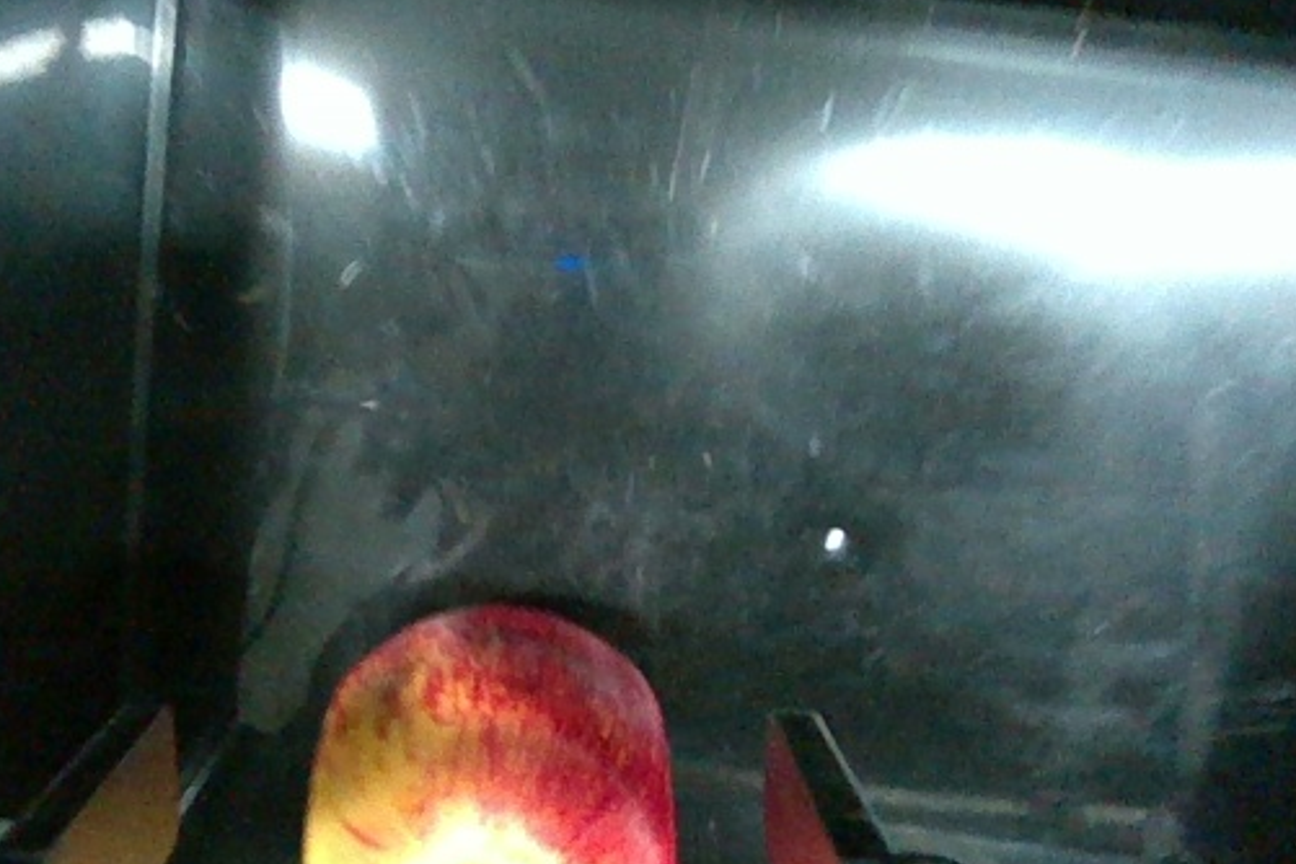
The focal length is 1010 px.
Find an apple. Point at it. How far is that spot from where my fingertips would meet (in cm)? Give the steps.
Where the fingertips would meet: pixel (470, 767), depth ≈ 16.4 cm
Apple: pixel (487, 854), depth ≈ 15.1 cm
Forward = object depth − fingertip depth = 15.1 − 16.4 = -1.3 cm
Right of the fingertips ≈ 0.3 cm
Down from the fingertips ≈ 0.8 cm
Distance = √(forward² + right² + down²) = √((-1.3)² + 0.3² + 0.8²) = 1.6 cm
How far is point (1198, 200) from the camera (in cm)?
19.0
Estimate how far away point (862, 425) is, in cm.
20.3
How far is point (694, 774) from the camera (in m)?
0.22
